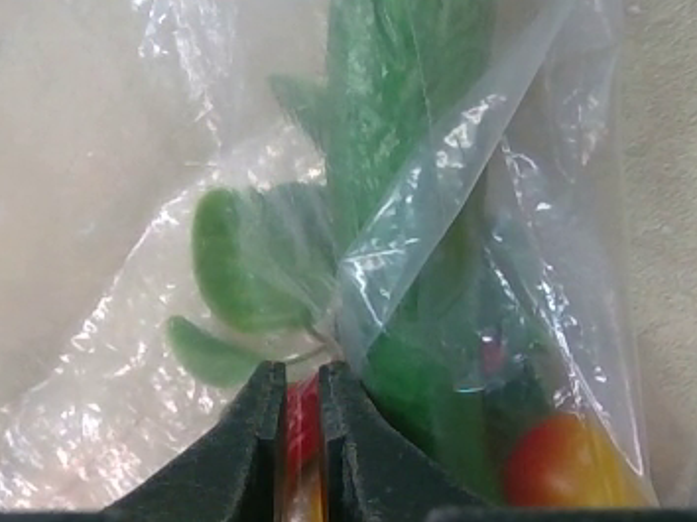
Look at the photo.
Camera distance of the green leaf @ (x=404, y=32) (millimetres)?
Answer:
141 millimetres
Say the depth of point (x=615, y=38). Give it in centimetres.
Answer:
14.7 centimetres
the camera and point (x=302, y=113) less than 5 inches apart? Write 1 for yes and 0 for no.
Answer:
0
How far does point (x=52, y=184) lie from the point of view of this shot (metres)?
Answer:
0.210 metres
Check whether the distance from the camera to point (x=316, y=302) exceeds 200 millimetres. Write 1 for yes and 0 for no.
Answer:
0
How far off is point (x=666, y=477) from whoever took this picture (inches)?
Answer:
5.8 inches
